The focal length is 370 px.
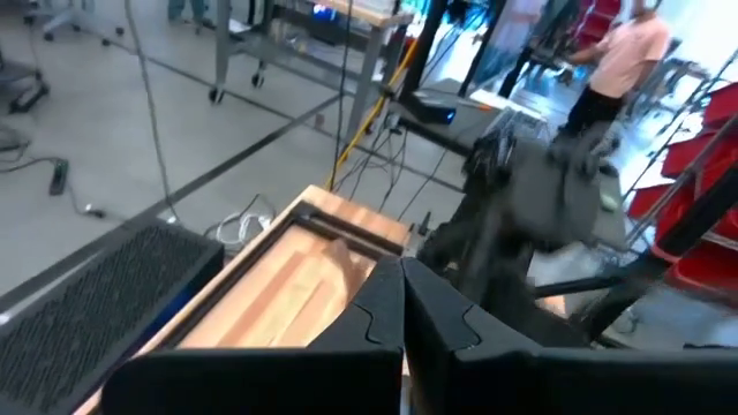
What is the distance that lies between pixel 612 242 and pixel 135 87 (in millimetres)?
3225

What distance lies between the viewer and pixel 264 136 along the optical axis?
9.015 ft

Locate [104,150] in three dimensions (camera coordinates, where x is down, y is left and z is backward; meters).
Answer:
(-0.353, 1.559, -2.152)

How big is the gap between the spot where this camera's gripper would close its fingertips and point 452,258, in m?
0.711

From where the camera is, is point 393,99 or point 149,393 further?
point 393,99

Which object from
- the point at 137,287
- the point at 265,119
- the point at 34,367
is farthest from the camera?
the point at 265,119

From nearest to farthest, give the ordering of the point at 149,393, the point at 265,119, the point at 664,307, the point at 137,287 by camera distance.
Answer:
the point at 149,393
the point at 137,287
the point at 664,307
the point at 265,119

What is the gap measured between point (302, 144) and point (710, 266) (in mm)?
2509

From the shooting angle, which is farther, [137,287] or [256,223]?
[256,223]

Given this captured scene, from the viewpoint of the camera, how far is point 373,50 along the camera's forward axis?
91.57 inches

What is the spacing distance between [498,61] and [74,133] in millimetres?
2416

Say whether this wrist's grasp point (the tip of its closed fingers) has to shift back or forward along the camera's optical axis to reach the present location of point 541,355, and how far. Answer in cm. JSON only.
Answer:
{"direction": "back", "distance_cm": 7.2}

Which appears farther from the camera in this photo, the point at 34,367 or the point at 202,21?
the point at 202,21

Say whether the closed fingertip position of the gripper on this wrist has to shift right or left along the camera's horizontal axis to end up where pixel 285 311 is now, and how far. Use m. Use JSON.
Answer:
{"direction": "left", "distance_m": 0.180}

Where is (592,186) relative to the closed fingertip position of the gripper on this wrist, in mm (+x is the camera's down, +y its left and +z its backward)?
(-38, -161, -179)

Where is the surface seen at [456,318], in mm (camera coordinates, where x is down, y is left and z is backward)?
(20, -15, -68)

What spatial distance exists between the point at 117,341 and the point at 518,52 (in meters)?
1.430

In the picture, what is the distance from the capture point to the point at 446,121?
111.6cm

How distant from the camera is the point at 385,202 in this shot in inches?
97.09

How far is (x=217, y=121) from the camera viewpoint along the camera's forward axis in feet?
9.007

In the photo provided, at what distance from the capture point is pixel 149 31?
3672 mm

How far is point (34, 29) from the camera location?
10.074ft

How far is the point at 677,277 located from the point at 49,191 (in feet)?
10.127

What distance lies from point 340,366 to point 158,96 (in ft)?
10.902

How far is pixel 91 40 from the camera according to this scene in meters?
3.224

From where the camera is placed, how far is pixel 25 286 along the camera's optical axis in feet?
4.606

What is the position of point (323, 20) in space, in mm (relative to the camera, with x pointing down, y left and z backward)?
(-1443, 367, -2809)
